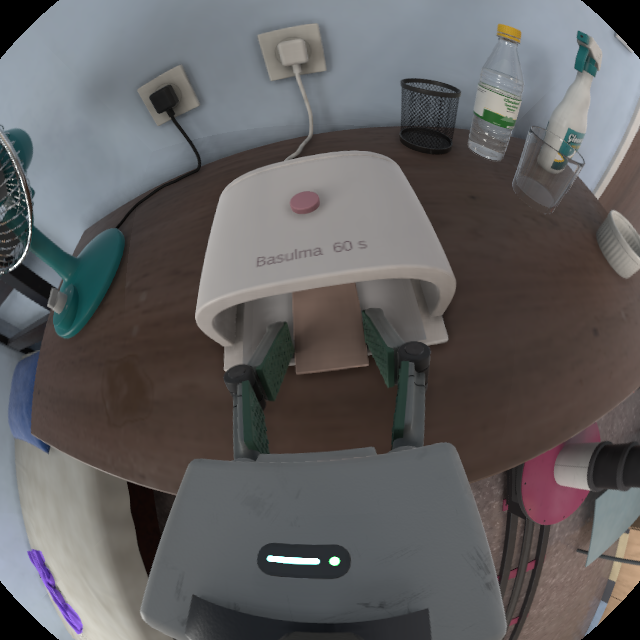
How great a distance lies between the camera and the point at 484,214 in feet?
0.708

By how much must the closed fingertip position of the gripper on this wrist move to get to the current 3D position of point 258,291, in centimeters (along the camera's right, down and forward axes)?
(-3.5, -2.6, -3.6)

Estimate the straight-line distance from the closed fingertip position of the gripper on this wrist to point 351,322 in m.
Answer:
0.027

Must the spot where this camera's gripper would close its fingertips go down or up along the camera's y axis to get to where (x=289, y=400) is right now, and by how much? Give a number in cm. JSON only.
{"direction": "down", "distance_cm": 4.6}

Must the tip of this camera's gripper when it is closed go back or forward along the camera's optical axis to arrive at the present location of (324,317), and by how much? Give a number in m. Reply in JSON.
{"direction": "forward", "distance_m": 0.022}

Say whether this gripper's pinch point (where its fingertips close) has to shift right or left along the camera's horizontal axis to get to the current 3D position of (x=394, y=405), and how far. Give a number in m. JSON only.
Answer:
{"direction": "right", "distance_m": 0.047}

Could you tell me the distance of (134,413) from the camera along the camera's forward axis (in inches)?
7.29

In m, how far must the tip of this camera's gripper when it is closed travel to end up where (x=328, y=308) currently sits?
0.032

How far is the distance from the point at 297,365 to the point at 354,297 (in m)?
0.065

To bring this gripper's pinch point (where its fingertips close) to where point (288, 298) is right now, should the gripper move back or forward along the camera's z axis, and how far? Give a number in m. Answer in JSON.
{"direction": "forward", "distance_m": 0.044}

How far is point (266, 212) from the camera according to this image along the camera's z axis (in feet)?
0.465

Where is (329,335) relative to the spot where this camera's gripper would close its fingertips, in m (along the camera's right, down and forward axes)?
(0.002, -0.001, 0.016)

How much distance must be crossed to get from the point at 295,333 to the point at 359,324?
4.6cm

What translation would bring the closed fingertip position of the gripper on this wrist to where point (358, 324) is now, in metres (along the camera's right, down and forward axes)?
(0.023, -0.009, 0.016)

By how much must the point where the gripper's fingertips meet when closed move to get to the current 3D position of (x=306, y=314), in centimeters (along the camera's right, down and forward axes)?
(-1.4, -1.6, 2.5)

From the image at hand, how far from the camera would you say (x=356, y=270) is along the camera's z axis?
11.5 cm

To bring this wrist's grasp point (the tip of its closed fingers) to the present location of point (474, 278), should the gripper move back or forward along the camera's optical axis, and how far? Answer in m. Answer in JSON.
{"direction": "forward", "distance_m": 0.031}

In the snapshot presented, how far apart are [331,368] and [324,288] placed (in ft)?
0.204

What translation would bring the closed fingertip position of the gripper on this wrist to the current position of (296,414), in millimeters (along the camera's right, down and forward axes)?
(-21, 55, 11)

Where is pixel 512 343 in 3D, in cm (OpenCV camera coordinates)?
(15.7, 1.9, 16.1)
